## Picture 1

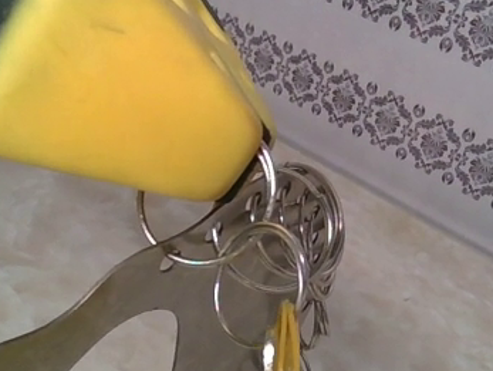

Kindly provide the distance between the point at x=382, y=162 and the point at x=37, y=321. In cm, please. Around 41.6 centimetres.
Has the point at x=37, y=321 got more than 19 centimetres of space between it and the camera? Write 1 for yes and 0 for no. 1
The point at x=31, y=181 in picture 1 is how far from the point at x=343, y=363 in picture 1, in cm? Around 33.6 centimetres.
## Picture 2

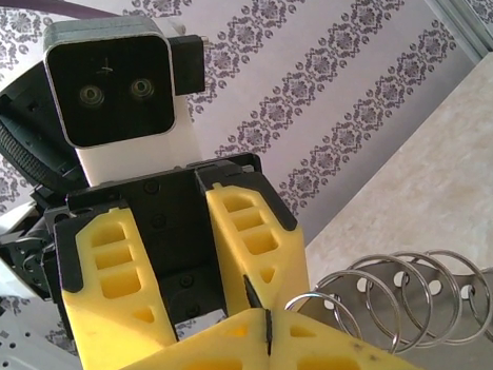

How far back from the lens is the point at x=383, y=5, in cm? Around 73.0 centimetres.
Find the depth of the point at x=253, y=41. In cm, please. Around 72.0 centimetres.
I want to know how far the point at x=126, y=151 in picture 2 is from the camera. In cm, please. Around 17.8 centimetres.
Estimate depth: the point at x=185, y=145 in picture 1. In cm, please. Around 8.1 centimetres.
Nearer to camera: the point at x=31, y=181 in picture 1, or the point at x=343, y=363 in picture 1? The point at x=343, y=363 in picture 1.
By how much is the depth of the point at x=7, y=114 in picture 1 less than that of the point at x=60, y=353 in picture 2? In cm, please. 39.8 centimetres.
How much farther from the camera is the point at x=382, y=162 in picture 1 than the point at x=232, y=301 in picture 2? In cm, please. 49.0 centimetres.
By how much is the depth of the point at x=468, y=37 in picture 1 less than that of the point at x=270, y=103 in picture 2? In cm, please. 20.1 centimetres.
